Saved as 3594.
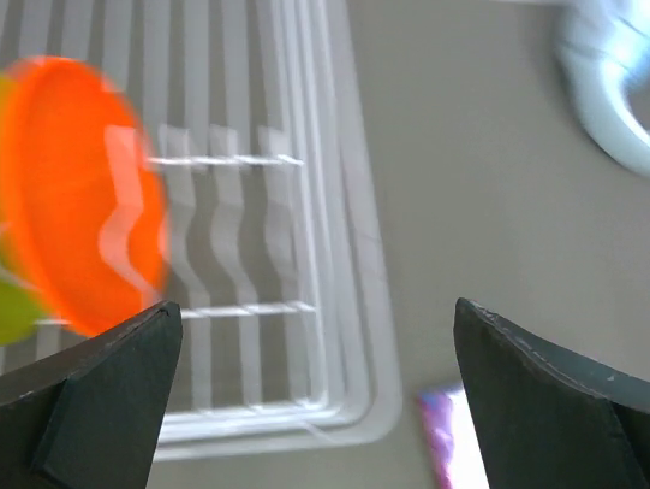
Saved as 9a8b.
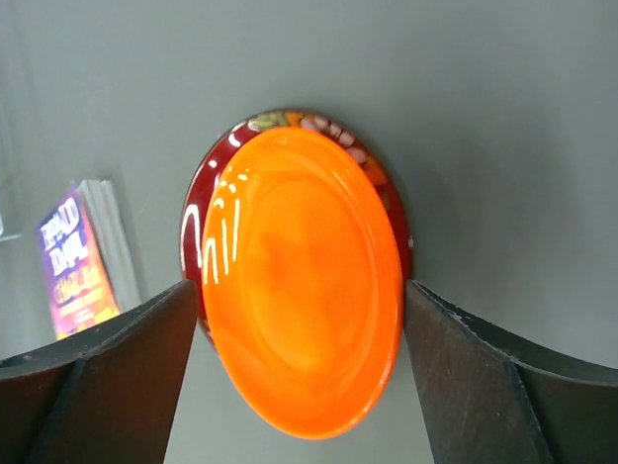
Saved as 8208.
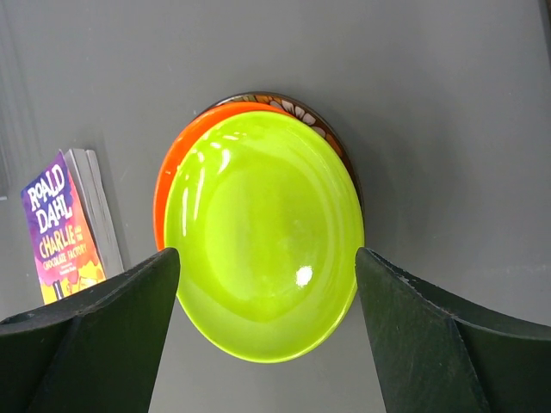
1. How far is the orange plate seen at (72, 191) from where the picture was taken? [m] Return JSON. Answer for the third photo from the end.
{"estimate_m": 0.223}
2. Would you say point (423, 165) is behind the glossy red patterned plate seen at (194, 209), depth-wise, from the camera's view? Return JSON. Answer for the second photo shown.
{"estimate": false}
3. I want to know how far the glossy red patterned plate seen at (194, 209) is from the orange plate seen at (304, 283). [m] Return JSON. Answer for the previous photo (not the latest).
{"estimate_m": 0.088}
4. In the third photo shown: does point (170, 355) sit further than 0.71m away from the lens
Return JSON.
{"estimate": false}
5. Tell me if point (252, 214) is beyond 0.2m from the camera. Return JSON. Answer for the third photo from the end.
{"estimate": true}
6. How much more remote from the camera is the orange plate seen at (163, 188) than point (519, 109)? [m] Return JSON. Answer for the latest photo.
{"estimate_m": 0.086}
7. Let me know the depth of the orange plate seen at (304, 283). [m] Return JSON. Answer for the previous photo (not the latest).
{"estimate_m": 0.191}
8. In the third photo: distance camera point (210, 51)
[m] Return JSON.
{"estimate_m": 0.252}
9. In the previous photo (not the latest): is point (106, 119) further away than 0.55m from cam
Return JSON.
{"estimate": false}
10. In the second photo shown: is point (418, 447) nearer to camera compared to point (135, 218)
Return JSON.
{"estimate": true}
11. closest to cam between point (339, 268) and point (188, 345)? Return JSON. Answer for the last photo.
{"estimate": "point (339, 268)"}
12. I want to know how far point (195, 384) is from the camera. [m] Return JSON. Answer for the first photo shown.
{"estimate_m": 0.302}
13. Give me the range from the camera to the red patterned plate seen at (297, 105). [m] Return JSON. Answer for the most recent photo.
{"estimate_m": 0.201}
